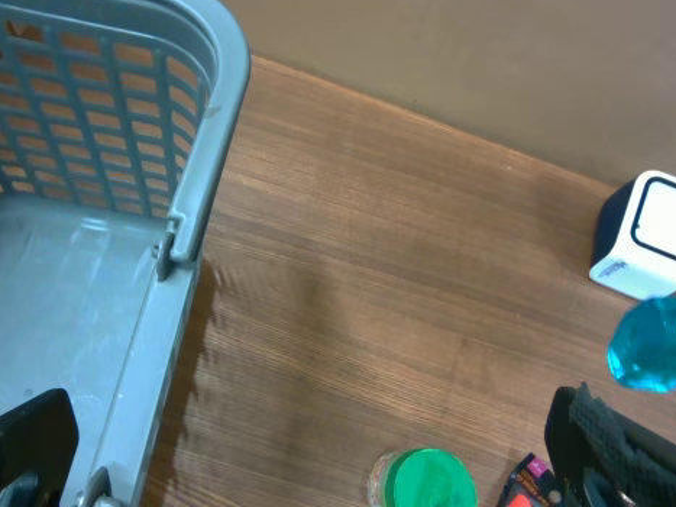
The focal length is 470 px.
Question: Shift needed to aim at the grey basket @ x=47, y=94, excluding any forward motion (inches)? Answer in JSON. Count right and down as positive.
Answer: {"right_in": -7.5, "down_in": -0.9}

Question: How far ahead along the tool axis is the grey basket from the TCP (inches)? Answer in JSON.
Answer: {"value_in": 10.9}

